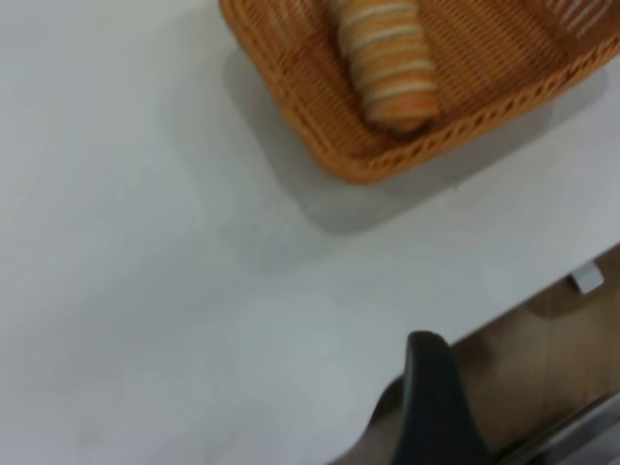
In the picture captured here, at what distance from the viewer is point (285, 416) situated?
1.228 feet

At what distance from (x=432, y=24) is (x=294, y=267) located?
24.8 centimetres

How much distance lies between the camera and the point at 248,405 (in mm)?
376

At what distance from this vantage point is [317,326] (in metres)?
0.398

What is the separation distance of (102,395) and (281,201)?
17.7cm

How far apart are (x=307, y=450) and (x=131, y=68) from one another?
32.5 centimetres

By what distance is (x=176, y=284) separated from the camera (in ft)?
1.342

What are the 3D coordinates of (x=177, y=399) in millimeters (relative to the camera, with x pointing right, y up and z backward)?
(-88, -102, -378)

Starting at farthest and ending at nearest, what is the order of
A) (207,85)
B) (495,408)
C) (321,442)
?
(495,408) → (207,85) → (321,442)

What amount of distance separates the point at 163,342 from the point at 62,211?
0.126 metres

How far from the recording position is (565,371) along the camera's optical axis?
3.972ft

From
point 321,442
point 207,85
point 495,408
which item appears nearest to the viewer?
point 321,442

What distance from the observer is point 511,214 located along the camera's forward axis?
17.10 inches

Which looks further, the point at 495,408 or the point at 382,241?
the point at 495,408

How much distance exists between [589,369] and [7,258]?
113.4 cm

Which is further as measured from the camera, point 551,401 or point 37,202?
point 551,401

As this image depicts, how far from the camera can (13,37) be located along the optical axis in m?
0.494

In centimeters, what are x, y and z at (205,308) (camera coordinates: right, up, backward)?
(-7.5, -4.7, -40.2)

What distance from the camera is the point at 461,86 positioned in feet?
1.572

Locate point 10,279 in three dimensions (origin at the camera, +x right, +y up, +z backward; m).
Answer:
(-0.210, -0.027, -0.411)

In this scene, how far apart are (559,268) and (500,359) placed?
0.852m

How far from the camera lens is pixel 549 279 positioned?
1.357ft

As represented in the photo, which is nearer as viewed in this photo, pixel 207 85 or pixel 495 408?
pixel 207 85
